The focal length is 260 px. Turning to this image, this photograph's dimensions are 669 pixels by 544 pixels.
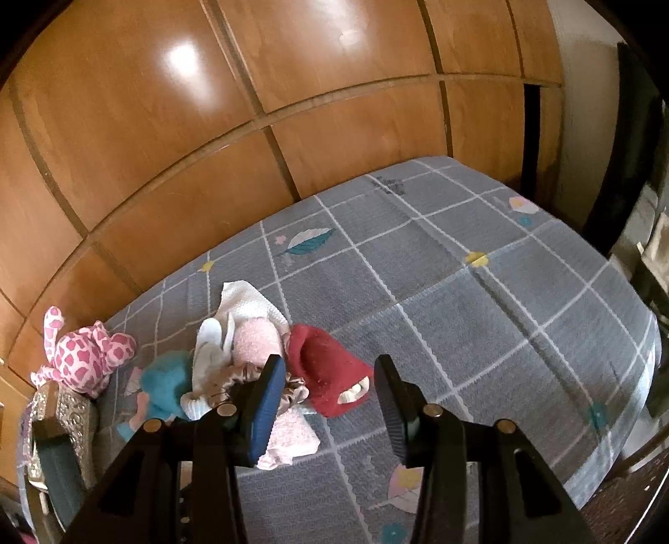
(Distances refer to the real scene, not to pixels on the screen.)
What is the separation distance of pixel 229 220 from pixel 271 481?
0.42 metres

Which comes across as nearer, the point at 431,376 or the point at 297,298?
the point at 431,376

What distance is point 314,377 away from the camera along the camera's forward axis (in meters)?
0.19

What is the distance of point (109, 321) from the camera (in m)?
0.40

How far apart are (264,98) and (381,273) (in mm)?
335

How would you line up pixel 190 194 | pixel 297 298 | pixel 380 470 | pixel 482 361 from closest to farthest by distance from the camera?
pixel 380 470 < pixel 482 361 < pixel 297 298 < pixel 190 194

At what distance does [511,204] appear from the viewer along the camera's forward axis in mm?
295

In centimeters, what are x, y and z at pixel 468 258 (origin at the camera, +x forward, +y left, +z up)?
(25.7, -15.7, 3.8)

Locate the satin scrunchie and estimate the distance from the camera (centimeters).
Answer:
(243, 372), 17.8 centimeters

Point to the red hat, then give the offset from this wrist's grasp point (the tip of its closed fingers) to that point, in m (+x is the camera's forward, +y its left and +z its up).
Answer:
(330, 368), offset (0.057, -0.001, -0.021)

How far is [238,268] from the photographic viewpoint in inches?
14.21

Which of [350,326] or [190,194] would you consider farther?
[190,194]

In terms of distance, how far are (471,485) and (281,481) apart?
149 millimetres

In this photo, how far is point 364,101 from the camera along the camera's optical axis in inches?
14.78

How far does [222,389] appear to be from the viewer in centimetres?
17.1

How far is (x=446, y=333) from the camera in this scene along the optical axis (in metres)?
0.21

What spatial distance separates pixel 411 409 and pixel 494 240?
275 mm

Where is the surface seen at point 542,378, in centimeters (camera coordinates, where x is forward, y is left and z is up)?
(15.2, -18.1, -7.3)

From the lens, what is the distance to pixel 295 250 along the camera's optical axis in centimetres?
35.0
